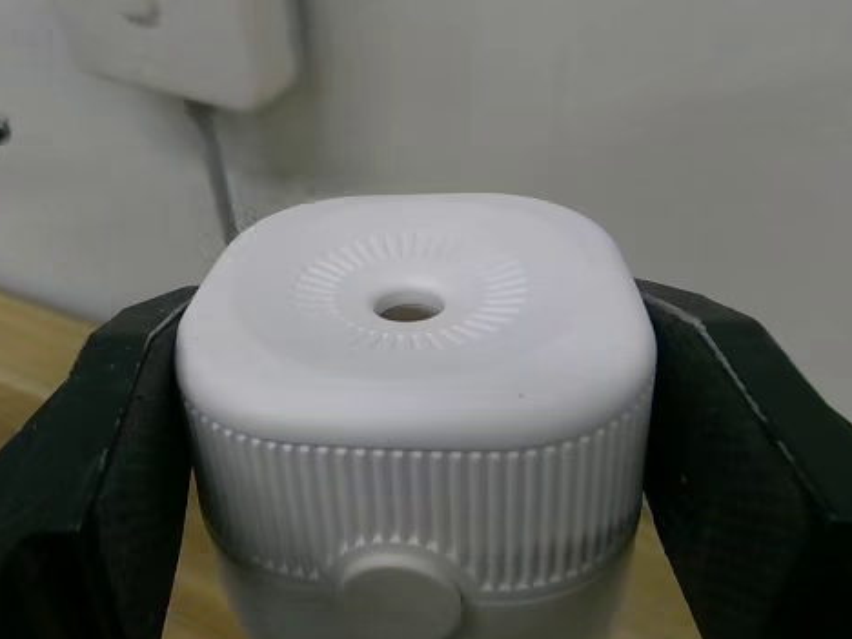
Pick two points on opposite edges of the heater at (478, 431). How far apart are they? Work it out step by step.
Real size ≈ 4.9 cm
Endpoints: (190, 431), (647, 431)
Size in pixels = 647 - 190 = 457 px
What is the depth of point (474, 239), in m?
0.100
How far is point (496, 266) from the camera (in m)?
0.092
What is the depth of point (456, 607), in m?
0.069
